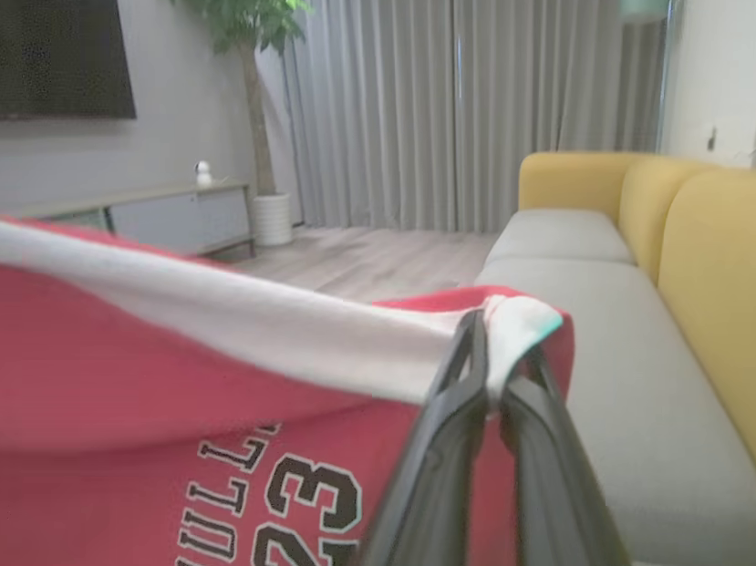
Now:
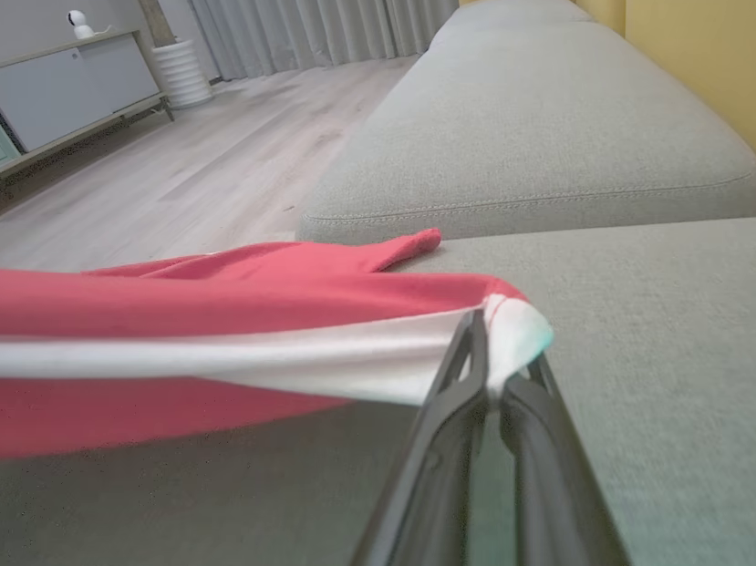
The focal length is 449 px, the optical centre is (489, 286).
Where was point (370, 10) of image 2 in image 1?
[442, 192]
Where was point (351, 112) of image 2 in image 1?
[409, 283]
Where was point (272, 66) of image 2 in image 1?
[348, 221]
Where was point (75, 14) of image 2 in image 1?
[202, 164]
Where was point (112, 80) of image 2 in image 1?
[215, 221]
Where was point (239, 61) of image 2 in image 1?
[322, 212]
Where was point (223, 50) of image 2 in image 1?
[311, 202]
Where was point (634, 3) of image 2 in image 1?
[668, 262]
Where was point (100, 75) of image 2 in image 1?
[207, 216]
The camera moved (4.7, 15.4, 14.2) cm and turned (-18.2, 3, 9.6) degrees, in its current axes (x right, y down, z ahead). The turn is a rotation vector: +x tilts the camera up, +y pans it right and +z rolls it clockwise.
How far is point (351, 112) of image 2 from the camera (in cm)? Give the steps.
Match in image 1: (409, 283)
Lens distortion: small
With the camera's turn undone = (409, 283) rotated by (18.2, -3, -9.6) degrees = (368, 152)
Shift in y = 152 - 112 = 40 px
Pixels from centre = 152 - 286 = -134 px
Depth = (focal length · move down - pixels from centre · move ahead) / shift = (449 · 15.4 - (-134) · 14.2) / 40 = (6914.6 - (-1902.8)) / 40 = 8817.4 / 40 = 220.4 cm
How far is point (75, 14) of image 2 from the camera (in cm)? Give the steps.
Match in image 1: (202, 164)
Lens distortion: too large to triangulate
Depth ≈ 216.0 cm
